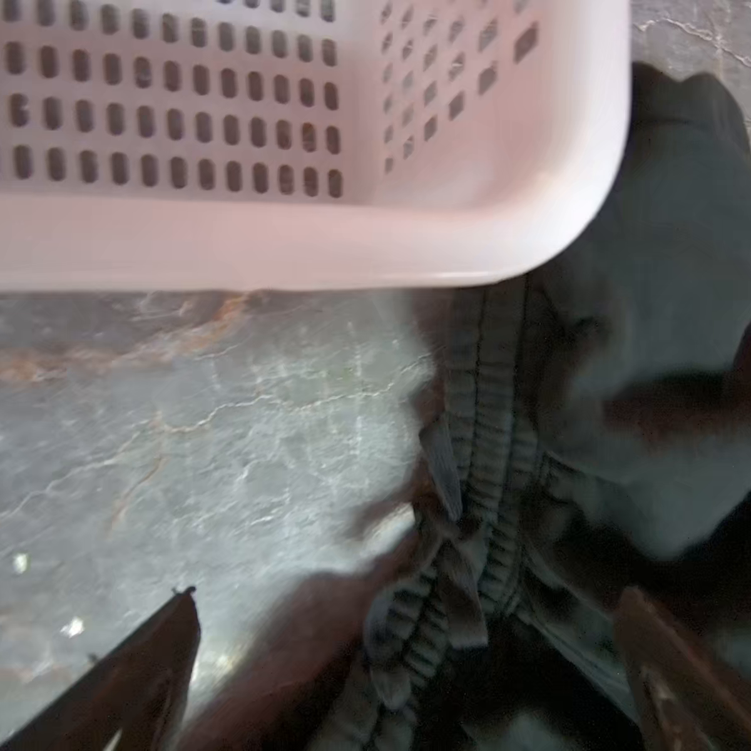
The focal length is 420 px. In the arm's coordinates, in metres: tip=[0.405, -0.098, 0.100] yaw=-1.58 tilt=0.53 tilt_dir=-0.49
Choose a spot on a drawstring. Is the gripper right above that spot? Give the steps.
Drawstring: pixel (452, 546)
Going straight down, the gripper lands at: (347, 498)
Gap right in the picture ≈ 0.043 m
Gap up in the picture ≈ -0.020 m
Picture right, in the arm's axes = (cos(yaw), sin(yaw)) = (cos(-1.58), sin(-1.58)) = (-0.009, -1.000)
Picture up, in the arm's axes = (-sin(yaw), cos(yaw)) = (1.000, -0.009)
Move = gap right × picture right + gap up × picture up = 0.043 × (-0.009, -1.000) + (-0.020) × (1.000, -0.009) = (-0.020, -0.043) m
Goal = tip + move = (0.405, -0.098) + (-0.020, -0.043) = (0.385, -0.141) m
Distance to move = √((-0.020)² + (-0.043)²) = 0.047 m
Lined up (within 0.02 m)? 0.047 ≥ 0.02, so no
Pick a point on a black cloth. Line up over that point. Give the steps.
Black cloth: pixel (639, 470)
Going straight down, the gripper lands at: (347, 498)
Gap right in the picture ≈ 0.096 m
Gap up in the picture ≈ 0.018 m
Picture right, in the arm's axes = (cos(yaw), sin(yaw)) = (cos(-1.58), sin(-1.58)) = (-0.009, -1.000)
Picture up, in the arm's axes = (-sin(yaw), cos(yaw)) = (1.000, -0.009)
Move = gap right × picture right + gap up × picture up = 0.096 × (-0.009, -1.000) + 0.018 × (1.000, -0.009) = (0.017, -0.096) m
Goal = tip + move = (0.405, -0.098) + (0.017, -0.096) = (0.422, -0.194) m
Distance to move = √(0.017² + (-0.096)²) = 0.097 m
Lined up before the move (within 0.02 m)? 0.097 ≥ 0.02, so no
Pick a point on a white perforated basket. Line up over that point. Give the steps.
White perforated basket: pixel (51, 144)
Going straight down, the gripper lands at: (347, 498)
Gap right in the picture ≈ -0.105 m
Gap up in the picture ≈ 0.126 m
Picture right, in the arm's axes = (cos(yaw), sin(yaw)) = (cos(-1.58), sin(-1.58)) = (-0.009, -1.000)
Picture up, in the arm's axes = (-sin(yaw), cos(yaw)) = (1.000, -0.009)
Move = gap right × picture right + gap up × picture up = -0.105 × (-0.009, -1.000) + 0.126 × (1.000, -0.009) = (0.127, 0.104) m
Goal = tip + move = (0.405, -0.098) + (0.127, 0.104) = (0.532, 0.006) m
Distance to move = √(0.127² + 0.104²) = 0.164 m
Lined up before the move (within 0.02 m)? 0.164 ≥ 0.02, so no
